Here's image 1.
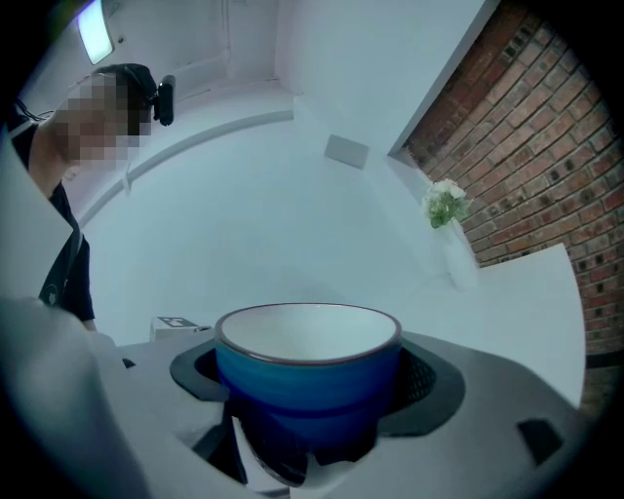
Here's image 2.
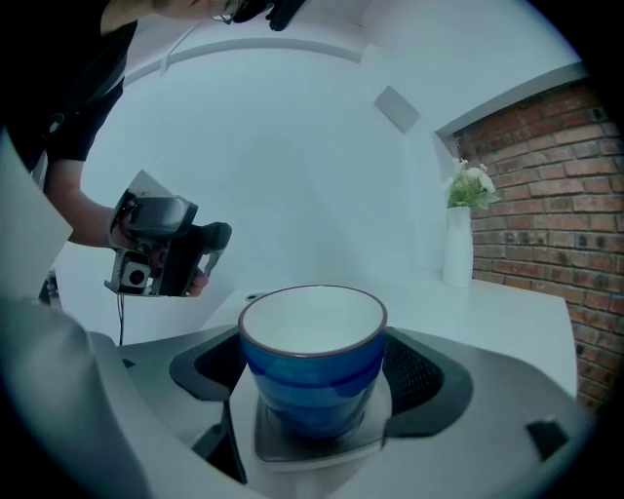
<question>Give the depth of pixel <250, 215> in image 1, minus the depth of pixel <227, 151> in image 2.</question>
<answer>14.9 cm</answer>
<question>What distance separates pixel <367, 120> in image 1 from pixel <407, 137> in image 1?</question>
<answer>22.1 cm</answer>
